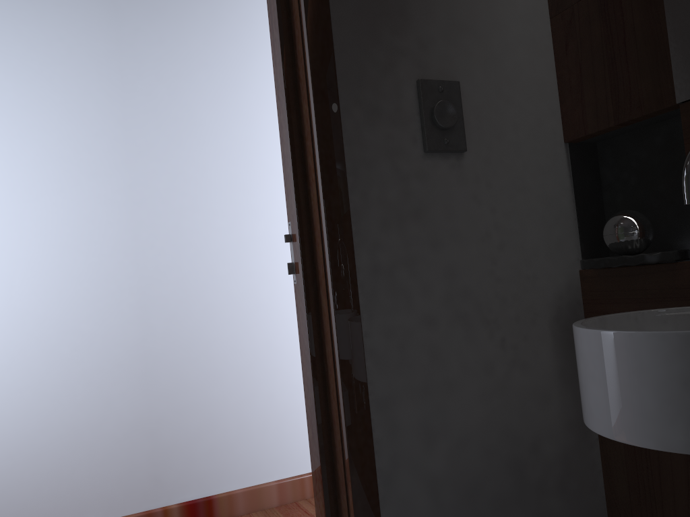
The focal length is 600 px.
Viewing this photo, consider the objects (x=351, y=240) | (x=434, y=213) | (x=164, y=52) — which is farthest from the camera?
(x=164, y=52)

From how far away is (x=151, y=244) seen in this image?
2597 millimetres

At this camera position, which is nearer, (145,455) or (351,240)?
(351,240)

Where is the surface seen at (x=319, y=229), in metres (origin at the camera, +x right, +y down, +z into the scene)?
(-0.05, -0.06, 1.23)

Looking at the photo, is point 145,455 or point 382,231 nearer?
point 382,231

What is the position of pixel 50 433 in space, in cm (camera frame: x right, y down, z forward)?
(-118, 70, 238)

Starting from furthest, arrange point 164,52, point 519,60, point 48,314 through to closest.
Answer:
point 164,52 > point 48,314 > point 519,60

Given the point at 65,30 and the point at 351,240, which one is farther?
the point at 65,30

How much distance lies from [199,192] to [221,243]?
251 mm

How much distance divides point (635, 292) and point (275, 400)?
182 cm

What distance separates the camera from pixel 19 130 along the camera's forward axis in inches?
95.4

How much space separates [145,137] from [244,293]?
0.81 metres

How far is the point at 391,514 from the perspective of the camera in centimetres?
122

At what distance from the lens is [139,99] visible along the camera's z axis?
2.63 m

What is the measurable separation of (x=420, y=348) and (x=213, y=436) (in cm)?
166

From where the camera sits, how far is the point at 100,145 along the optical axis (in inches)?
100

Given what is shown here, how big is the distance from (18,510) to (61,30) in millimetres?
1952

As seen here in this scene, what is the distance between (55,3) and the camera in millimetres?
2517

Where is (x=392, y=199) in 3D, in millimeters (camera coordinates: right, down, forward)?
(102, -126, 1281)

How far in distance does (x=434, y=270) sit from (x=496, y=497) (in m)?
0.52

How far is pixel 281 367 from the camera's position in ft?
9.15

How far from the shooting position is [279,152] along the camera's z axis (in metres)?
2.87

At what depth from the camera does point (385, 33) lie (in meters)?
1.31
